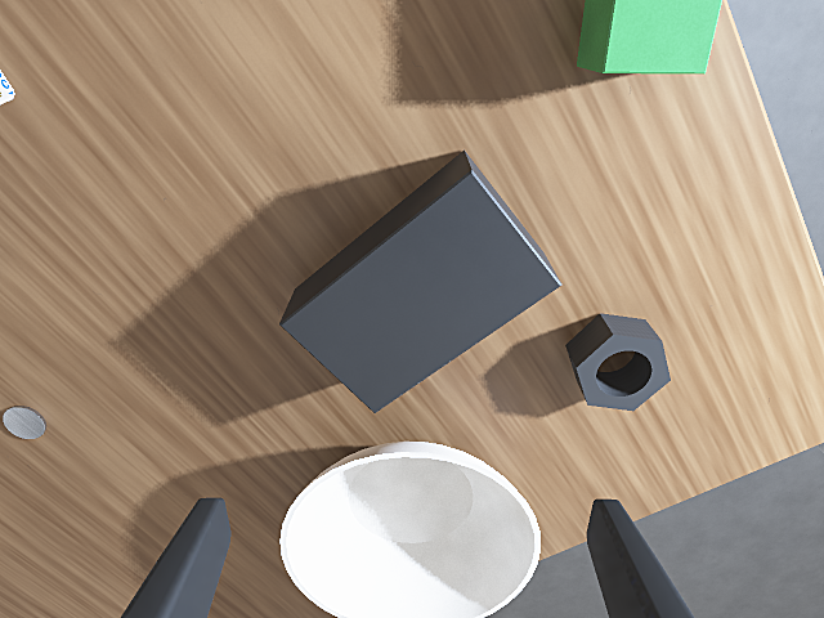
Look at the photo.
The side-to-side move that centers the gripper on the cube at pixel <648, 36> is 0.076 metres to the right.
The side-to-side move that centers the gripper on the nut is 0.105 metres to the right.
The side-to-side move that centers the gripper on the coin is 0.200 metres to the left.
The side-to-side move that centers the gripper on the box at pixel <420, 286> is 0.004 metres to the right.
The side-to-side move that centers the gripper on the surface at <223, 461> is 0.102 metres to the left.
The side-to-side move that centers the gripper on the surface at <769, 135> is 0.144 metres to the right.
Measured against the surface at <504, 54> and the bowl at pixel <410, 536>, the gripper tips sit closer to the surface at <504, 54>.
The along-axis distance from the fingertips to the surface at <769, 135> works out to 0.154 metres.
